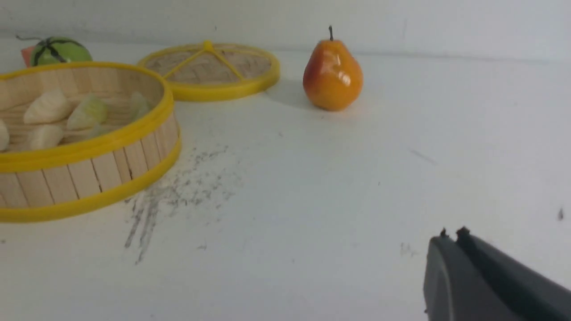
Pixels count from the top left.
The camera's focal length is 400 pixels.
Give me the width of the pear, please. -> 7.2 cm.
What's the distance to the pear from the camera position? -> 48.4 cm.
